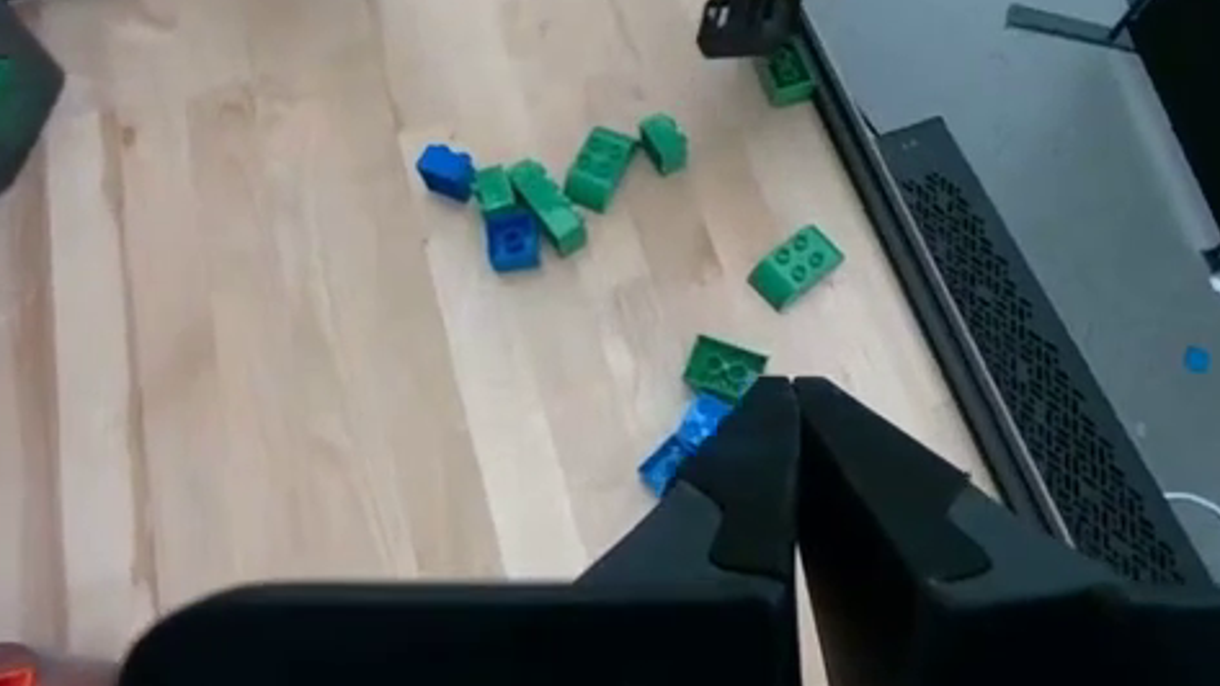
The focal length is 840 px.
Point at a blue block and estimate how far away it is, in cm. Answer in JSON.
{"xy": [444, 166], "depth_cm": 56.5}
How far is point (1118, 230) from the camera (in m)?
1.606
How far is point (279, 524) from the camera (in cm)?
49.2
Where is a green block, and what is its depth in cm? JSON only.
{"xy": [726, 367], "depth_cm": 52.8}
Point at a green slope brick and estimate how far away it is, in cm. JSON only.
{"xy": [806, 259], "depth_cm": 56.7}
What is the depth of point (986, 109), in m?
1.712
